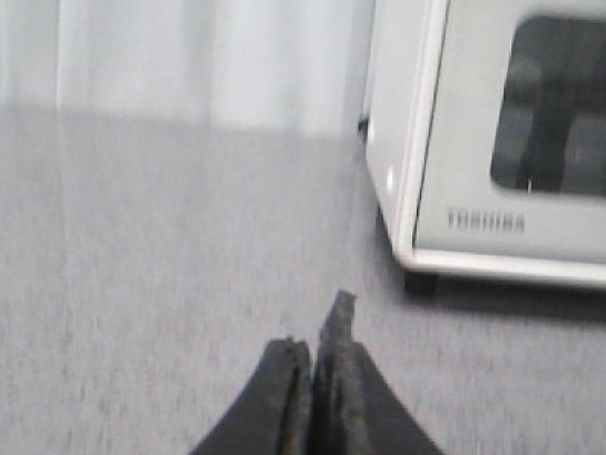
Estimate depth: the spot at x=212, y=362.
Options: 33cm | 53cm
33cm
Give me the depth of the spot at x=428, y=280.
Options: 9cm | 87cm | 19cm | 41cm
41cm
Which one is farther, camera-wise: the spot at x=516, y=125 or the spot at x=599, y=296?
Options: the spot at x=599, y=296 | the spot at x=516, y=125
the spot at x=599, y=296
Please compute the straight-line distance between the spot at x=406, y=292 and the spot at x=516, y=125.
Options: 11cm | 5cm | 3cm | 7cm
11cm
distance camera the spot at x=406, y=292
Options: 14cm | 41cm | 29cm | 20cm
41cm
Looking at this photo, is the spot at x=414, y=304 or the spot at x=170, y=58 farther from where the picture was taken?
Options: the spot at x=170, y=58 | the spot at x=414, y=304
the spot at x=170, y=58
